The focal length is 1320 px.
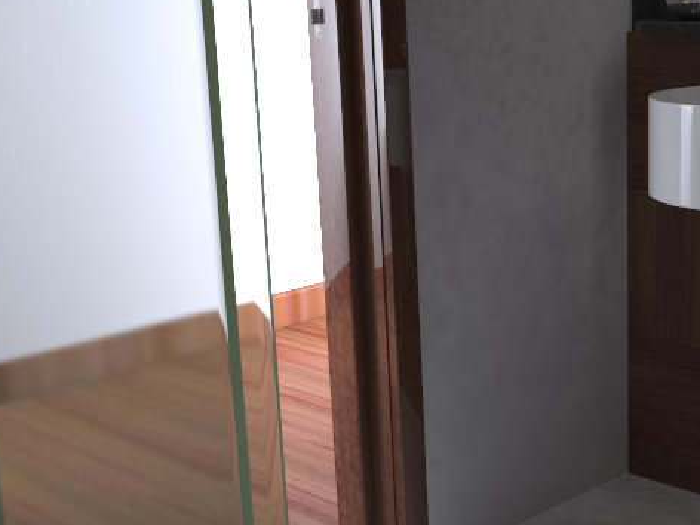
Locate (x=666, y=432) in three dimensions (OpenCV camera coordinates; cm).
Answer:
(67, 36, 274)

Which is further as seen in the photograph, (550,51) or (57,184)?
(550,51)

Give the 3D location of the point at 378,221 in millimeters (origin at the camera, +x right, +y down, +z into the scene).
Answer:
(51, -71, 2301)

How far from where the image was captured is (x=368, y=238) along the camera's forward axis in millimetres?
2329

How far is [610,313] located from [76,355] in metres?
1.83

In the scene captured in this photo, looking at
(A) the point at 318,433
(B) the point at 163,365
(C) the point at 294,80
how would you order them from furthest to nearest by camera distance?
(C) the point at 294,80 → (A) the point at 318,433 → (B) the point at 163,365

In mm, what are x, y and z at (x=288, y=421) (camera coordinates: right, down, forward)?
(-153, 399, 3296)

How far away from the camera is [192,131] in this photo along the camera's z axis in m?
1.10

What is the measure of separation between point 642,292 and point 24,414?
1898 mm

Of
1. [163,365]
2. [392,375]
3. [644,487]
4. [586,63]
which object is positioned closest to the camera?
[163,365]

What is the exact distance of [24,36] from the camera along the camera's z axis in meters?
1.00

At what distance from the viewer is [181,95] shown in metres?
1.09

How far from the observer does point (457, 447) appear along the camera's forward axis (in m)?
2.47

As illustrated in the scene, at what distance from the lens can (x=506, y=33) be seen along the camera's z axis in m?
2.41

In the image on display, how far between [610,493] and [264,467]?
169 cm

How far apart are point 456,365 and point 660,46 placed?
2.49 feet

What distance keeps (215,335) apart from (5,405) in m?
0.20

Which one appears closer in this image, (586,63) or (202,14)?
(202,14)

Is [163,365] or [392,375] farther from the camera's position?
[392,375]

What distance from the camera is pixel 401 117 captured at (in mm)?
2264

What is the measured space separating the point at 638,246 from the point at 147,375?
1785mm

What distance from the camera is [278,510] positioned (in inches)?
47.9

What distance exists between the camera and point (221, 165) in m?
1.13
